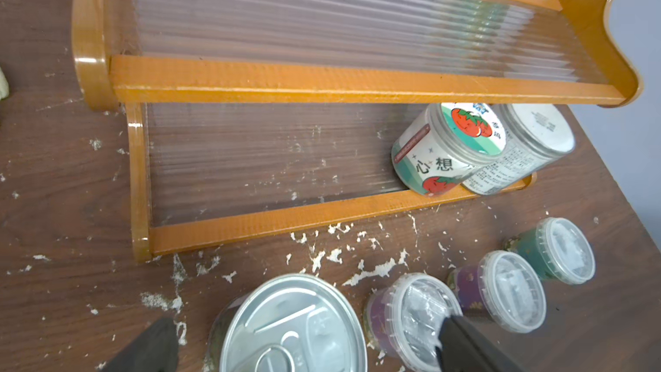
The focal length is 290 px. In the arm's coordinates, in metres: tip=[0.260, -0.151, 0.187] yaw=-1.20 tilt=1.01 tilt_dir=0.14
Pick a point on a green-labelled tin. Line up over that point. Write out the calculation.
Green-labelled tin: pixel (292, 354)
Spot straight below the gripper: (264, 332)
Offset right in the picture ≈ 0.015 m
Offset up in the picture ≈ -0.009 m
Picture right, in the arm's axes = (cos(yaw), sin(yaw)) = (cos(-1.20), sin(-1.20)) = (0.362, -0.932)
Picture up, in the arm's axes = (-sin(yaw), cos(yaw)) = (0.932, 0.362)
Move = offset right × picture right + offset up × picture up = 0.015 × (0.362, -0.932) + (-0.009) × (0.932, 0.362) = (-0.003, -0.017) m
Goal = tip + move = (0.260, -0.151) + (-0.003, -0.017) = (0.257, -0.168) m
Distance to move = √((-0.003)² + (-0.017)²) = 0.017 m
Lined up already (within 0.02 m)? 0.017 < 0.02, so yes
